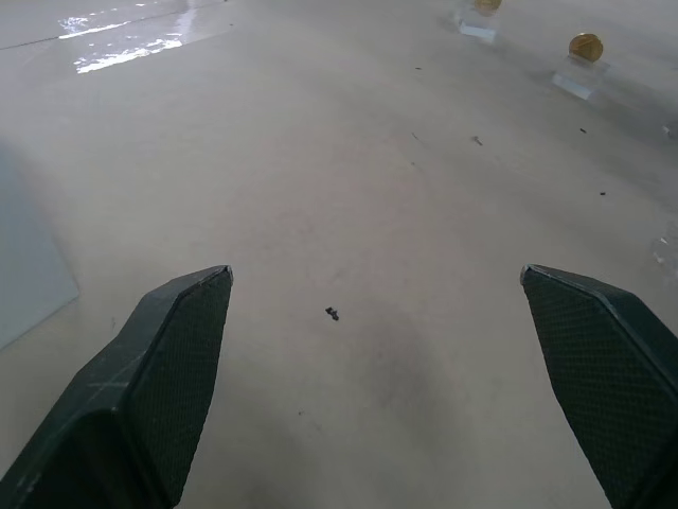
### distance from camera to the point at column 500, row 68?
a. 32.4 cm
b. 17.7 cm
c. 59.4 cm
a. 32.4 cm

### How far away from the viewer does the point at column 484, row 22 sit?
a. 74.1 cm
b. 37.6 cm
b. 37.6 cm

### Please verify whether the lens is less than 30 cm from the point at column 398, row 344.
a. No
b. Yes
b. Yes

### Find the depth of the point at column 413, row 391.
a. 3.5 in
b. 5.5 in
b. 5.5 in

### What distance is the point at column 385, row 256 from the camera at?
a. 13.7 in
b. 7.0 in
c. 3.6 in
b. 7.0 in

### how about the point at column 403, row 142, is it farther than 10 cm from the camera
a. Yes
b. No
a. Yes

